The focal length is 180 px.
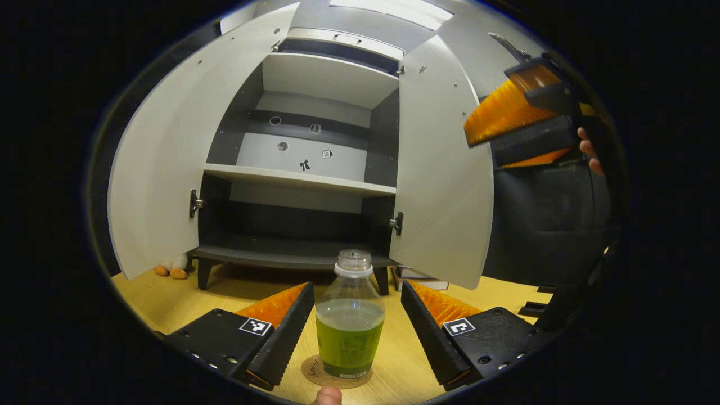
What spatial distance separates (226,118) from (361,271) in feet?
1.585

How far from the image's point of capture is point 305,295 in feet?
0.400

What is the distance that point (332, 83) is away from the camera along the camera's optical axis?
19.57 inches

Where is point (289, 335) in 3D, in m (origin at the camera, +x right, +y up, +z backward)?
(-0.044, -0.087, -0.074)

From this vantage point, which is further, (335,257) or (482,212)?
(335,257)

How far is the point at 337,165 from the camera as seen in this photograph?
25.60 inches

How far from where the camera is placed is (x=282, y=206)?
1.805ft

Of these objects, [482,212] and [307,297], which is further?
[482,212]

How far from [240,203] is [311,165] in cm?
29.1

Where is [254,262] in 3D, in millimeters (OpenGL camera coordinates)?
(-224, -131, -308)

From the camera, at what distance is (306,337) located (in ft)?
0.806

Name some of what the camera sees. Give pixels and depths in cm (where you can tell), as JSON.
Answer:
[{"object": "bottle", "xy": [349, 323], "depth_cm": 11.3}, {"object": "round coaster", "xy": [315, 376]}, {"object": "cabinet", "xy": [315, 185]}]

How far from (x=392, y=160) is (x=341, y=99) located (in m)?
0.397

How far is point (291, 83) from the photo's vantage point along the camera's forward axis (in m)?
0.478

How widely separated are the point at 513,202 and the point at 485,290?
0.455 meters

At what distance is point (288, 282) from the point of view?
461 millimetres

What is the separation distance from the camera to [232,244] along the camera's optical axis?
35.9 cm

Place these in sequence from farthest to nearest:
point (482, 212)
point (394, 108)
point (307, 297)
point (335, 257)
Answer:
point (394, 108), point (335, 257), point (482, 212), point (307, 297)
